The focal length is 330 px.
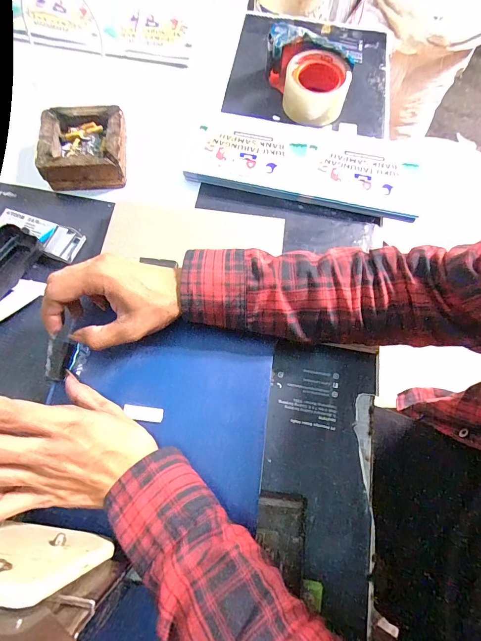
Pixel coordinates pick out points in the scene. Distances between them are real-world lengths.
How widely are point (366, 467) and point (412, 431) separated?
122 millimetres

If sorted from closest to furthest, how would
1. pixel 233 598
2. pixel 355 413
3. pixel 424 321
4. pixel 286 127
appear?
pixel 233 598, pixel 424 321, pixel 355 413, pixel 286 127

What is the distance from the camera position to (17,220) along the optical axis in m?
0.40

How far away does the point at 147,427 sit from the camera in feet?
1.01

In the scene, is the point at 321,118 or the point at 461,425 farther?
the point at 321,118

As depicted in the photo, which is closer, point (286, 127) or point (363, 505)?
point (363, 505)

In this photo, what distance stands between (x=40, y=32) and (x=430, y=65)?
3.549ft

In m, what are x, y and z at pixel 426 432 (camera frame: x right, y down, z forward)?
(0.229, 0.138, 0.408)

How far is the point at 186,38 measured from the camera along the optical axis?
519 millimetres

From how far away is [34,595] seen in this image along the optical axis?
0.540 ft

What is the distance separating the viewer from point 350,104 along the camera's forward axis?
48.4 cm

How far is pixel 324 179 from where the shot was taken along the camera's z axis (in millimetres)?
429

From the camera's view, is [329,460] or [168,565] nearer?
[168,565]

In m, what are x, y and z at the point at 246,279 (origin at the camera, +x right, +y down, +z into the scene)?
(0.006, -0.038, 0.305)

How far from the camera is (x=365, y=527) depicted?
1.024 feet

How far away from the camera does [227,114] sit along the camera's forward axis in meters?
0.46

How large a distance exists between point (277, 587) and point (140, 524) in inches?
3.93

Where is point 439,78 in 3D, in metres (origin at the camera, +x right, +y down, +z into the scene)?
(0.651, -0.794, 1.087)

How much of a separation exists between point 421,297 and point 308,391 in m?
0.14

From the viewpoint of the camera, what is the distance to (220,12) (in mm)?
549

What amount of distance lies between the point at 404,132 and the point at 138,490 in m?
1.43

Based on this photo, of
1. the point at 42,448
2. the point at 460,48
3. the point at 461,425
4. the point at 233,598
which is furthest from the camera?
the point at 460,48

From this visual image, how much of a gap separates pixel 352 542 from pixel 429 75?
1.34 meters
